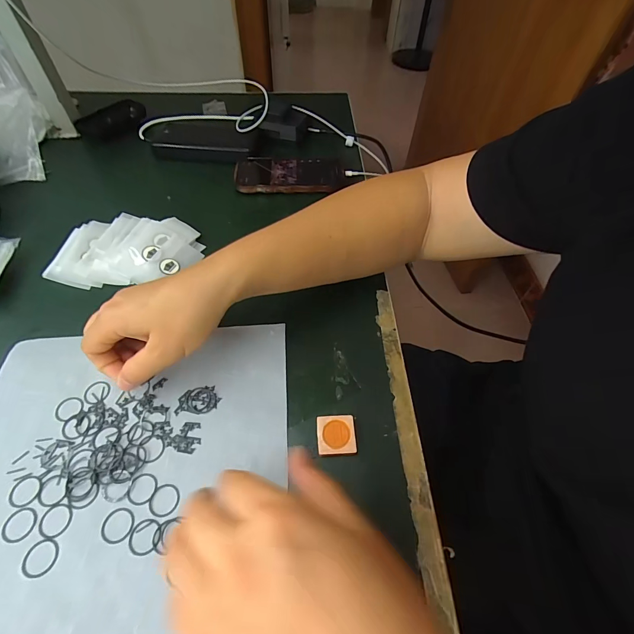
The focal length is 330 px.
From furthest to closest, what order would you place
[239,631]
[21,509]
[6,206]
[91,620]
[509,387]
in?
[6,206]
[509,387]
[21,509]
[91,620]
[239,631]

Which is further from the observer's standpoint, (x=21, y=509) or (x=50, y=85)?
(x=50, y=85)

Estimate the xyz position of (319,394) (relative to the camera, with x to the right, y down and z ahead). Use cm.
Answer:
(0.2, 6.7, 28.9)

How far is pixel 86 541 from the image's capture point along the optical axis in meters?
0.223

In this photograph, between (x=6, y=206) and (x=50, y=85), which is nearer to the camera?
(x=6, y=206)

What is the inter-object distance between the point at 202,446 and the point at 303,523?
147 millimetres

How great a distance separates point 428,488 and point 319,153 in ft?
1.642

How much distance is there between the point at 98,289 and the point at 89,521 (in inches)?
8.76

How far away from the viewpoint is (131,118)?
55.8 cm

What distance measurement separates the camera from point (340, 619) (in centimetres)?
11.8

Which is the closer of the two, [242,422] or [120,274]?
[242,422]

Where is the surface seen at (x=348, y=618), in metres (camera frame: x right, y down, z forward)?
(0.011, 0.107, 0.118)

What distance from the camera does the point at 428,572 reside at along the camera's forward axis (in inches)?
8.52

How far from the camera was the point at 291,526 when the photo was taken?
138 mm

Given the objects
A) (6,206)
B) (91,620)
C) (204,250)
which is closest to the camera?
(91,620)

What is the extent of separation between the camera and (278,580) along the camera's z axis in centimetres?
12.5

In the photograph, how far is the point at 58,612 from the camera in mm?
201

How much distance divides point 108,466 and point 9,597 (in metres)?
0.082

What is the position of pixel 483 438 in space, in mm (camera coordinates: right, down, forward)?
(157, 115, 314)

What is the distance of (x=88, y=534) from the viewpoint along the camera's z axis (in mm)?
226

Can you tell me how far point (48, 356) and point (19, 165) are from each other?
13.23 inches

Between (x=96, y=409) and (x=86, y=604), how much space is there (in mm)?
129

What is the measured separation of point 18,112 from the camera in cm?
45.3
